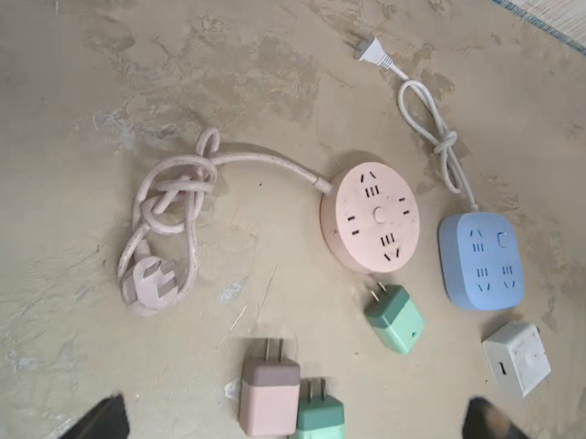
- Is the breadth of the plug located at (396, 320) smaller than 0.02 metres?
- no
- Please report the distance between the lens and the plug located at (396, 320). Tell me briefly.
- That's 0.327 metres.
- At what distance from the camera does the blue power strip appear? Tell me briefly.
- The blue power strip sits about 0.387 metres away.
- Between the plug located at (396, 320) and the blue power strip located at (481, 262), how far is it? Tell me briefly.
- roughly 0.130 metres
